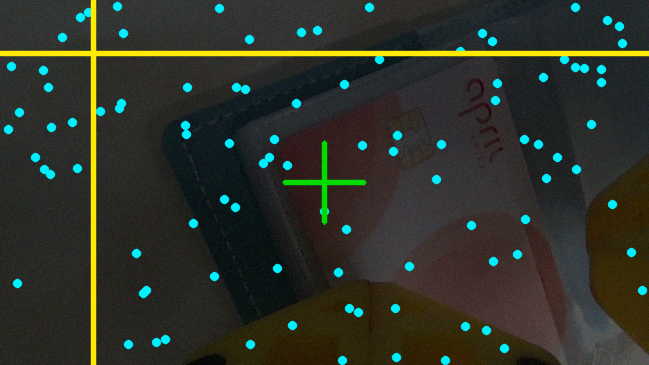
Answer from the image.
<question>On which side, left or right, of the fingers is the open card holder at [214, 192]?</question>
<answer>Left, that's it.</answer>
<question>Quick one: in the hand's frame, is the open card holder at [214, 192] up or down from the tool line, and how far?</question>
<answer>Around 2.4 cm up, I think.</answer>
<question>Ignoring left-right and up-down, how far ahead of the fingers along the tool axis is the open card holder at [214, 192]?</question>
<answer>0.5 cm more.</answer>
